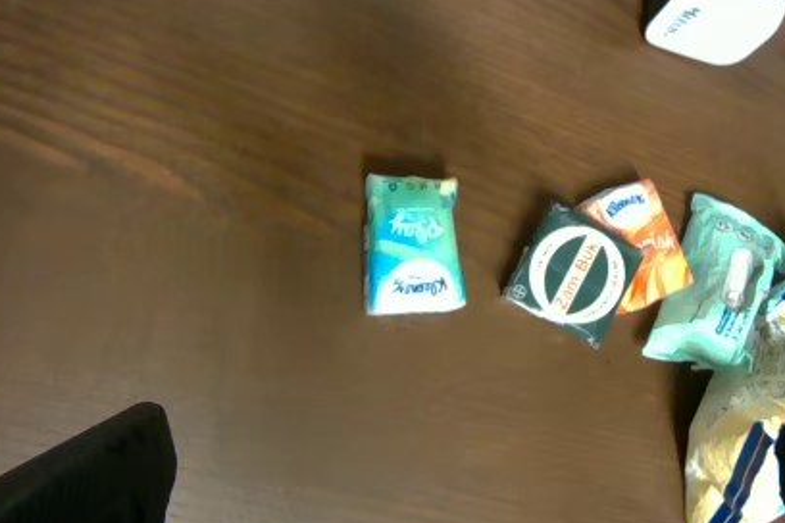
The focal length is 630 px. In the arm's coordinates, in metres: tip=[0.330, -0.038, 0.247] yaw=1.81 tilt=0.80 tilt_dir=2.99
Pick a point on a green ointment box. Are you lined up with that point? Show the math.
Green ointment box: at (570, 281)
Where the gripper would land if it went straight down: (287, 404)
Gap right in the image: about 0.146 m
Gap up in the image: about 0.068 m
Image right, in the arm's axes = (cos(yaw), sin(yaw)) = (cos(1.81), sin(1.81)) = (-0.237, 0.972)
Image up, in the arm's axes = (-sin(yaw), cos(yaw)) = (-0.972, -0.237)
Move = gap right * image right + gap up * image up = 0.146 * (-0.237, 0.972) + 0.068 * (-0.972, -0.237) = (-0.101, 0.126) m
Target = tip + move = (0.330, -0.038) + (-0.101, 0.126) = (0.229, 0.088) m
Length of the move = sqrt((-0.101)^2 + 0.126^2) = 0.161 m
Lined up (within 0.02 m)? 0.161 >= 0.02, so no
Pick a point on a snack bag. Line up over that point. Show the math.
Snack bag: at (626, 208)
Where the gripper would land if it went straight down: (287, 404)
Gap right in the image: about 0.190 m
Gap up in the image: about 0.117 m
Image right, in the arm's axes = (cos(yaw), sin(yaw)) = (cos(1.81), sin(1.81)) = (-0.237, 0.972)
Image up, in the arm's axes = (-sin(yaw), cos(yaw)) = (-0.972, -0.237)
Move = gap right * image right + gap up * image up = 0.190 * (-0.237, 0.972) + 0.117 * (-0.972, -0.237) = (-0.159, 0.157) m
Target = tip + move = (0.330, -0.038) + (-0.159, 0.157) = (0.171, 0.119) m
Length of the move = sqrt((-0.159)^2 + 0.157^2) = 0.223 m
Lined up before moving (within 0.02 m)? 0.223 >= 0.02, so no
